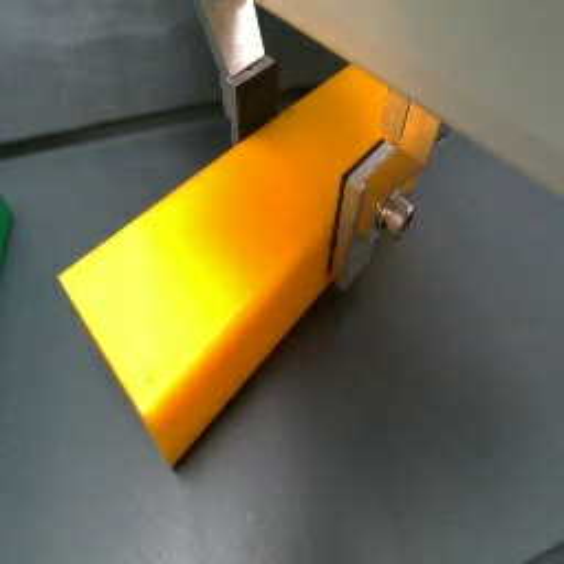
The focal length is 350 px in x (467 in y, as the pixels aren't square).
The point at (298, 93) is at a depth of 226 mm.
The point at (157, 212) is at a depth of 111 mm.
The point at (360, 351) is at a depth of 134 mm.
The point at (421, 496) is at a depth of 108 mm.
The point at (89, 395) is at a depth of 125 mm.
The point at (558, 346) is at a depth of 135 mm.
